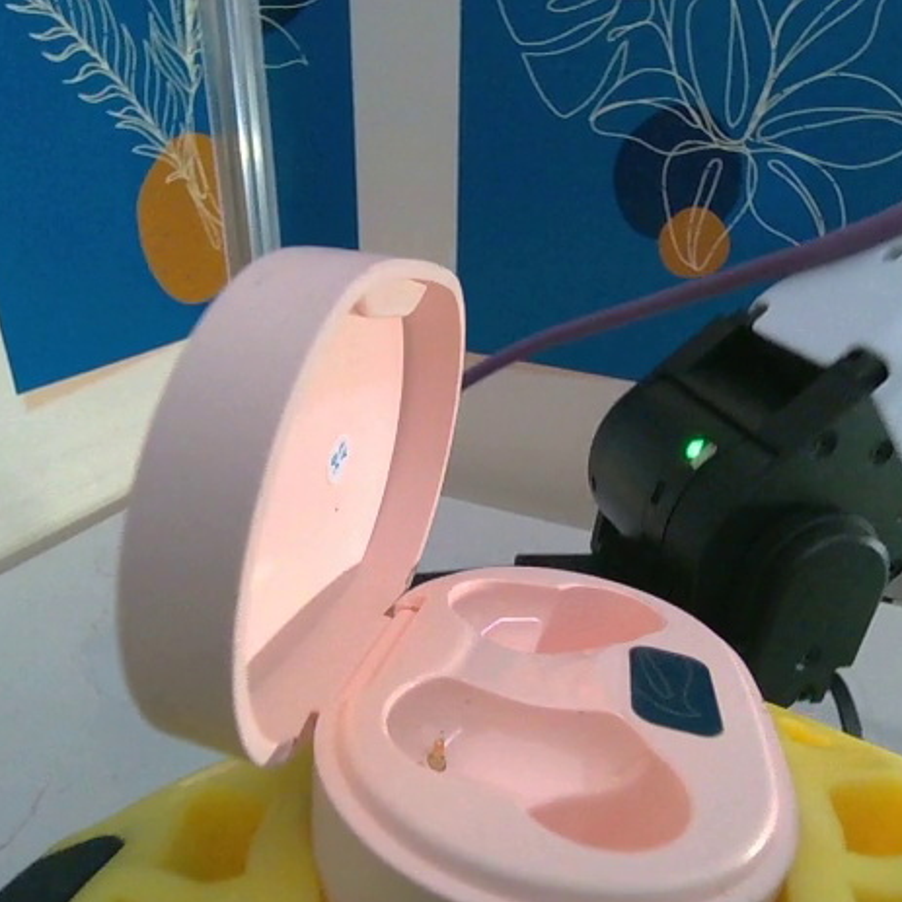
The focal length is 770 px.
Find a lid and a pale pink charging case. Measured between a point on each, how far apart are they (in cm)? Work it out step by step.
Lid: pixel (297, 486), depth ≈ 8.0 cm
Pale pink charging case: pixel (548, 752), depth ≈ 6.5 cm
Difference in the image plane ≈ 3.4 cm
Depth difference = 8.0 - 6.5 = 1.5 cm
Total distance = sqrt(difference in the image plane^2 + depth difference^2) = sqrt(3.4^2 + 1.5^2) = 3.7 cm
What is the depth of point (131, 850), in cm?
6.2
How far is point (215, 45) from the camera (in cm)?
72.0
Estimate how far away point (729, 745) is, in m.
0.065
